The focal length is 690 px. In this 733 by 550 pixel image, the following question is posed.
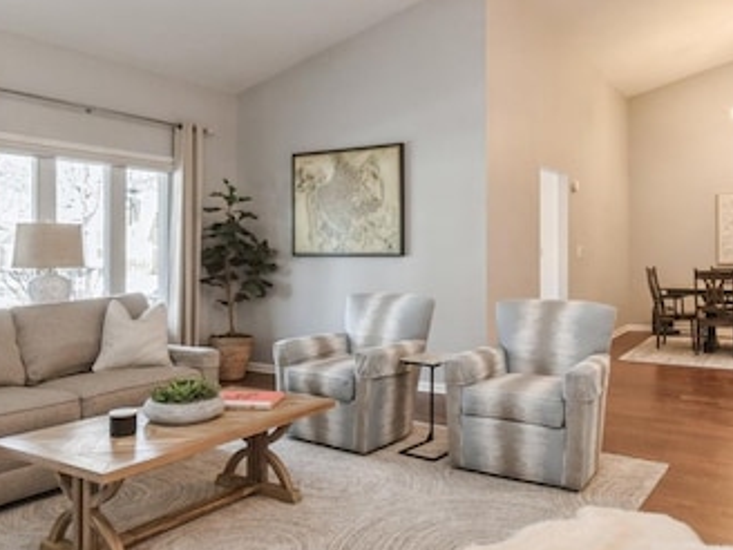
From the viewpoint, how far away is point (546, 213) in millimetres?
7397

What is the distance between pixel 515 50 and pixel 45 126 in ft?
12.4

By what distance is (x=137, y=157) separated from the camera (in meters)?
5.78

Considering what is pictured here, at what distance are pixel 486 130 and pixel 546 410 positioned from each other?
261 cm

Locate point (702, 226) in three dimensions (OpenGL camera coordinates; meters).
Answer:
(4.67, 0.68, -9.37)

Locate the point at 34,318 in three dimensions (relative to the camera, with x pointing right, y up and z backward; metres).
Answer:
(-1.92, -0.24, -4.18)

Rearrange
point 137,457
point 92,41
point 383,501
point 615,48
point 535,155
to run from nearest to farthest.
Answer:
1. point 137,457
2. point 383,501
3. point 92,41
4. point 535,155
5. point 615,48

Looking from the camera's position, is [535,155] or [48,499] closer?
[48,499]

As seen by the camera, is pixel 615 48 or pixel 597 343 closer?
pixel 597 343

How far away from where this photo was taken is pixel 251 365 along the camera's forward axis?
6.77 metres

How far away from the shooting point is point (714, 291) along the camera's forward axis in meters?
7.36

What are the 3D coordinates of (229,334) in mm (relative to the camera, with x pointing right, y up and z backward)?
(-1237, -521, -6451)

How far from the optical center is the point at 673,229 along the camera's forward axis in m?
9.62

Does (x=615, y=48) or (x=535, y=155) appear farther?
(x=615, y=48)

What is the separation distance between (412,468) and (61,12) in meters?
3.72

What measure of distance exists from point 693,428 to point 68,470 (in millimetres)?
3724

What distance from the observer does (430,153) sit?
5.58 meters

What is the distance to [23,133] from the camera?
4975 millimetres

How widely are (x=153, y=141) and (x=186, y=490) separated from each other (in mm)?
3363

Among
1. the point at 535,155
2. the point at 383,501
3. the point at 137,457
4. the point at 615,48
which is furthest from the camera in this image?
the point at 615,48

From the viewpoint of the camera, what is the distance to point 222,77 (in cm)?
626

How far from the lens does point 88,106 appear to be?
5.35 m

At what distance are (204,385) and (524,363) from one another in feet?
6.13
